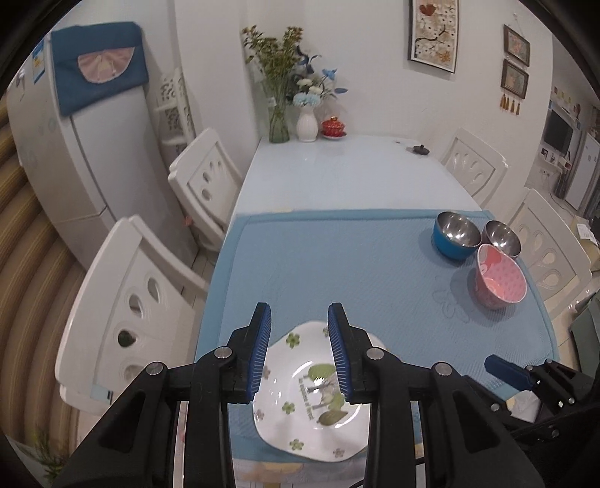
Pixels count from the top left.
Q1. Looking at this photo, what's the depth of the blue mat seen at (356,270) in millimeters?
A1. 411 mm

Q2. Say which is more distant from the camera: the blue steel bowl seen at (456,235) or the small black lid seen at (419,149).
A2. The small black lid

Q3. Compare the depth of the white vase seen at (306,124) and the point at (122,306); which is closer to the camera?
A3. The point at (122,306)

Q4. Which is further into the scene, the red lidded cup seen at (333,128) or the point at (267,445)?
A4. The red lidded cup seen at (333,128)

Q5. Give the depth of the point at (313,53) relative to the camera. (Unit: millimeters)
A5. 670 mm

